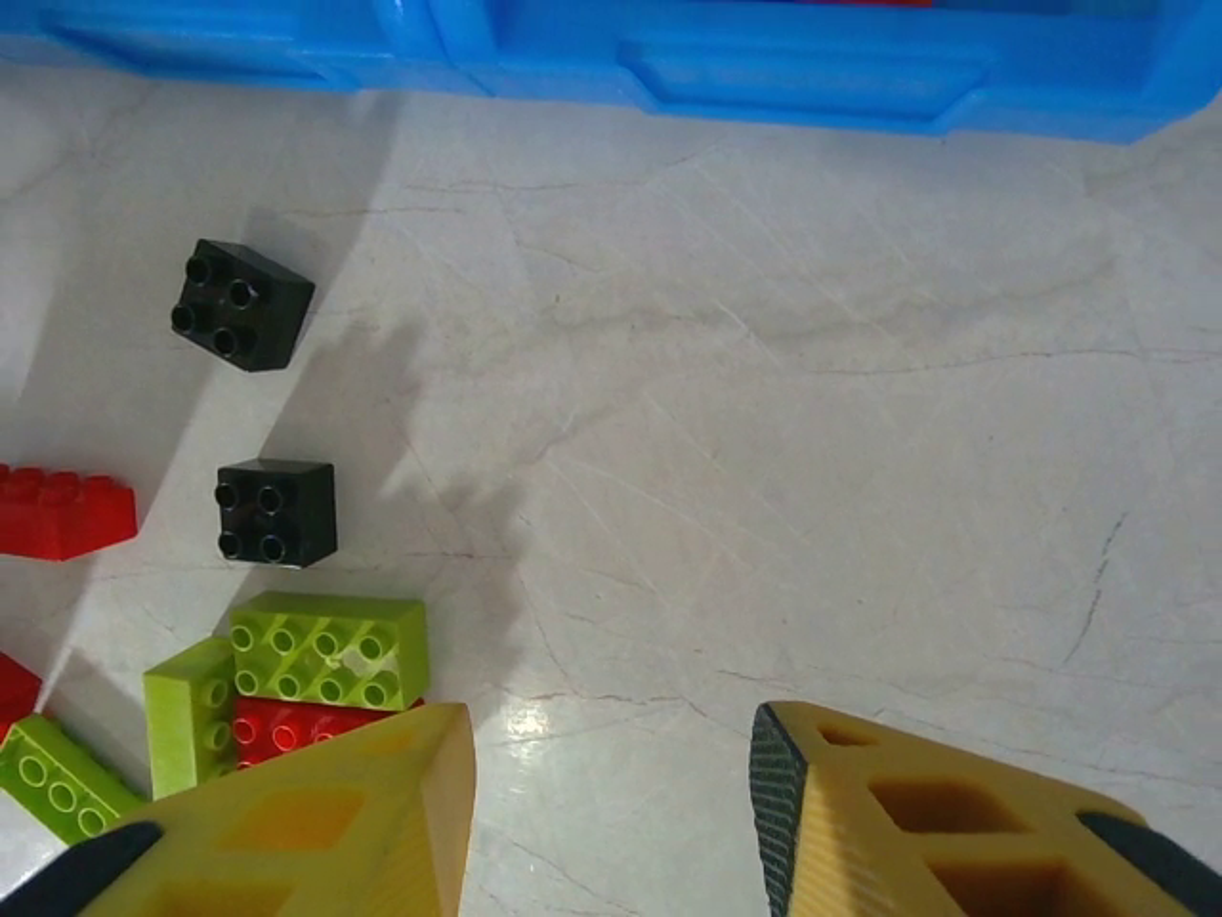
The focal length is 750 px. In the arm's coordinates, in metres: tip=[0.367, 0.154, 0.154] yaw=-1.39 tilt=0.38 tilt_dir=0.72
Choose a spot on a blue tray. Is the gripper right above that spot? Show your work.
Blue tray: pixel (762, 77)
Where the gripper would land: (703, 516)
Error right in the picture ~ 0.017 m
Error up in the picture ~ 0.108 m
Picture right, in the arm's axes = (cos(yaw), sin(yaw)) = (cos(-1.39), sin(-1.39)) = (0.180, -0.984)
Picture up, in the arm's axes = (-sin(yaw), cos(yaw)) = (0.984, 0.180)
Move = error right * picture right + error up * picture up = 0.017 * (0.180, -0.984) + 0.108 * (0.984, 0.180) = (0.109, 0.003) m
Target = tip + move = (0.367, 0.154) + (0.109, 0.003) = (0.476, 0.157) m
Distance to move = sqrt(0.109**2 + 0.003**2) = 0.109 m
Lined up (within 0.02 m)? 0.109 >= 0.02, so no
